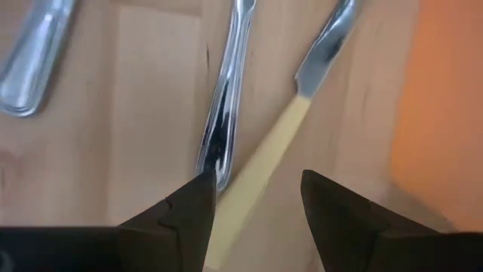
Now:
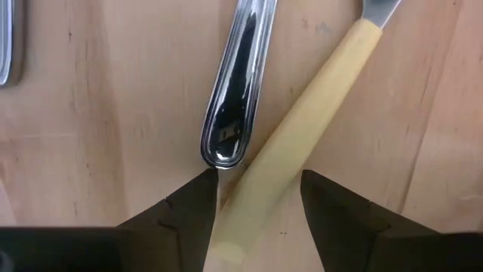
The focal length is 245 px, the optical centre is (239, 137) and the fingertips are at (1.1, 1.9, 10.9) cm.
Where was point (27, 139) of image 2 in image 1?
[37, 155]
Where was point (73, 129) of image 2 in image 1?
[75, 150]
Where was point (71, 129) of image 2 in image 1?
[73, 150]
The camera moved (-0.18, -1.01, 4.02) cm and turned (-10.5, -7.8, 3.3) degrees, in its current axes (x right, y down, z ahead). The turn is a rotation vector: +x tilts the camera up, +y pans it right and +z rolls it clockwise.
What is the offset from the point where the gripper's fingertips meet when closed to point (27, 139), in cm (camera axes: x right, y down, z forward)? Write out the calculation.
Match in image 1: (37, 155)
Lens distortion: small
Corrected for the turn = (37, 155) rotated by (10.5, 7.8, -3.3) degrees = (88, 120)
Disparity in x = 88 - 27 = 61 px
Pixels from centre = 88 - 239 = -151 px
Depth = (focal length * move right - pixels from centre * move ahead) / disparity = (245 * (-0.18) - (-151) * 4.02) / 61 = (-44.1 - (-607.02)) / 61 = 562.92 / 61 = 9.2 cm
Right of the camera = (x - centre x) * depth / focal length = (27 - 239) * 9.2 / 245 = -8.0 cm
Down from the camera = (y - centre y) * depth / focal length = (139 - 137) * 9.2 / 245 = 0.1 cm
Offset = (right, down, depth) - fingertips = (-8.0, 0.1, 9.2) - (1.1, 1.9, 10.9) = (-9.1, -1.8, -1.7) cm
Is that point where the fingertips would close? no
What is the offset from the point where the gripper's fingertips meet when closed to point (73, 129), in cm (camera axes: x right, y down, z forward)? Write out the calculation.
Match in image 1: (75, 150)
Lens distortion: small
Corrected for the turn = (75, 150) rotated by (10.5, 7.8, -3.3) degrees = (119, 113)
Disparity in x = 119 - 73 = 46 px
Pixels from centre = 119 - 239 = -120 px
Depth = (focal length * move right - pixels from centre * move ahead) / disparity = (245 * (-0.18) - (-120) * 4.02) / 46 = (-44.1 - (-482.4)) / 46 = 438.3 / 46 = 9.5 cm
Right of the camera = (x - centre x) * depth / focal length = (73 - 239) * 9.5 / 245 = -6.4 cm
Down from the camera = (y - centre y) * depth / focal length = (129 - 137) * 9.5 / 245 = -0.3 cm
Offset = (right, down, depth) - fingertips = (-6.4, -0.3, 9.5) - (1.1, 1.9, 10.9) = (-7.5, -2.2, -1.4) cm
Is that point where the fingertips would close? no
